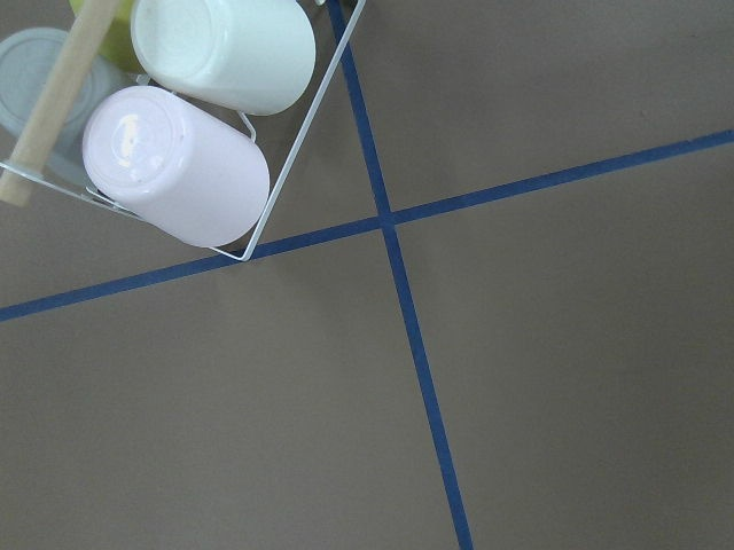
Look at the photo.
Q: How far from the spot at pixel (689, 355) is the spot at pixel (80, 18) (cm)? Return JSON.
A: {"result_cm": 43.7}
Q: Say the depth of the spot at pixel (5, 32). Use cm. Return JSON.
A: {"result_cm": 43.1}
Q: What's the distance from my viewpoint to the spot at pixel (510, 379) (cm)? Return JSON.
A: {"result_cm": 40.0}
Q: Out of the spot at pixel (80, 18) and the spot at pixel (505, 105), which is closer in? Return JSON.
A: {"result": "spot at pixel (80, 18)"}
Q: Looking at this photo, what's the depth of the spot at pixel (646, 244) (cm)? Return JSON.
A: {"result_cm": 39.8}
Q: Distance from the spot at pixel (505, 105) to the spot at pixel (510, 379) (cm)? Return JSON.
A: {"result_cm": 20.8}
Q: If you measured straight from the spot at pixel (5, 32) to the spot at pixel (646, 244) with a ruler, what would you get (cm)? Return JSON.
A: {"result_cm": 53.4}
